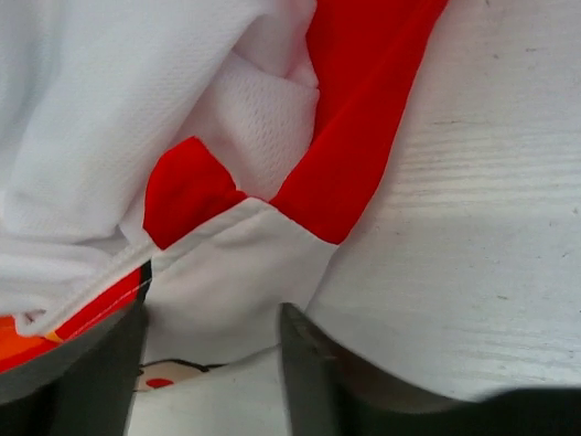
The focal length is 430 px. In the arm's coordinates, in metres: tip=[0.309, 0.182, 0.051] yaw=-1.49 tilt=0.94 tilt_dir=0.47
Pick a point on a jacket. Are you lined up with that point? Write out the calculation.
Jacket: at (229, 287)
Where the gripper would land if lowered vertically: (211, 314)
Offset right in the image ≈ 0.012 m
Offset up in the image ≈ 0.010 m
Image right, in the arm's axes = (cos(yaw), sin(yaw)) = (cos(-1.49), sin(-1.49)) = (0.081, -0.997)
Image up, in the arm's axes = (-sin(yaw), cos(yaw)) = (0.997, 0.081)
Move = offset right × image right + offset up × image up = 0.012 × (0.081, -0.997) + 0.010 × (0.997, 0.081) = (0.011, -0.011) m
New position = tip + move = (0.309, 0.182) + (0.011, -0.011) = (0.320, 0.171) m
Distance to move = √(0.011² + (-0.011)²) = 0.016 m
Lined up (within 0.02 m)? 0.016 < 0.02, so yes
